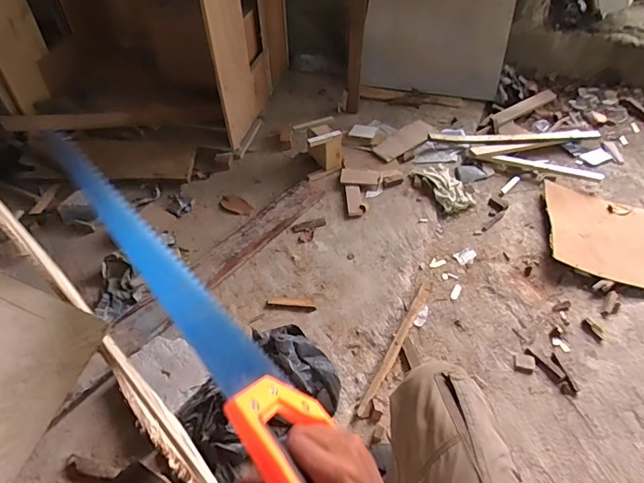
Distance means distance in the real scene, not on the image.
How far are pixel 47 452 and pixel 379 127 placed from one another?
150.4 centimetres

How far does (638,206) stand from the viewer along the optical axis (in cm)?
150.8

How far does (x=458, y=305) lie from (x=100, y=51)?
201.0 centimetres

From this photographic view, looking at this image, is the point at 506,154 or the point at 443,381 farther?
the point at 506,154

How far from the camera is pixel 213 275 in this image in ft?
4.25

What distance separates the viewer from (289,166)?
1.65m

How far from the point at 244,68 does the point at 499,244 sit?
3.639ft

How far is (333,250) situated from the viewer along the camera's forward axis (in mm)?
1382

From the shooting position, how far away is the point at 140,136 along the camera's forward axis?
1700mm

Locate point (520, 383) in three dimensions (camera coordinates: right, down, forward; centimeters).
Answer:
(50.3, 36.1, 111.6)

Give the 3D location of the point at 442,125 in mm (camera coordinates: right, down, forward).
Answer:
(492, -475, 1795)

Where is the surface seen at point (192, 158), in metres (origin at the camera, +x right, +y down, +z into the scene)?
(-0.485, -0.310, 1.645)

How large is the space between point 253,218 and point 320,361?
24.50 inches

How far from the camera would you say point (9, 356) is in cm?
37.5

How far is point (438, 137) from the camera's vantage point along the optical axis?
1.62 meters

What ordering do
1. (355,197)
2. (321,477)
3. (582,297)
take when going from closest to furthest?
(321,477) < (582,297) < (355,197)

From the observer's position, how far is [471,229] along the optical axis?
145.4 cm

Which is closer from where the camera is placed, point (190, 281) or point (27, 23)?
point (190, 281)

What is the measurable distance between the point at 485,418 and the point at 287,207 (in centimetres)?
103.1

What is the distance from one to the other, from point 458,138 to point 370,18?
946mm

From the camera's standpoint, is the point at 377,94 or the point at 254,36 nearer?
the point at 254,36

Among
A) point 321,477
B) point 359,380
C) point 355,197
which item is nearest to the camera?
point 321,477

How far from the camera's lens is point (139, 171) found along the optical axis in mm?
1572
